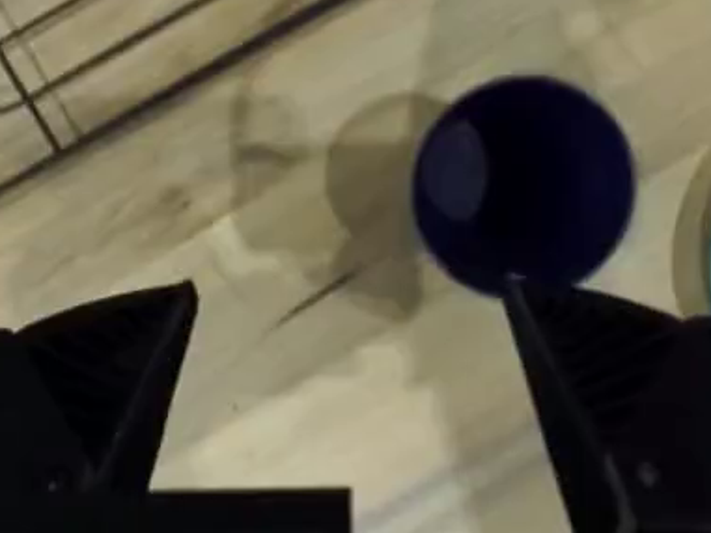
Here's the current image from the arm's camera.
**Question:** How far away from the viewer does point (55,237) sit? Report lengths in cm.
**Answer:** about 33.6 cm

**Question:** How far away from the viewer does point (646,125) sit? Report lengths in cm.
**Answer:** about 32.3 cm

**Question:** How far away from the viewer does point (348,261) sit? Report lengths in cm.
**Answer:** about 33.7 cm

**Question:** How far away from the viewer does point (303,286) sit? Report lengths in cm.
**Answer:** about 34.0 cm

**Question:** How far away from the viewer does point (208,148) sit? Report lengths in cm.
**Answer:** about 32.6 cm

**Question:** How far away from the viewer does point (217,10) sit? Report lengths in cm.
**Answer:** about 31.3 cm

**Question:** Tell me the distance from the viewpoint to point (250,90). Report lengths in cm.
**Answer:** about 32.1 cm

**Question:** how far away is point (208,148) from point (348,261)
Report lengths in cm.
**Answer:** about 8.8 cm

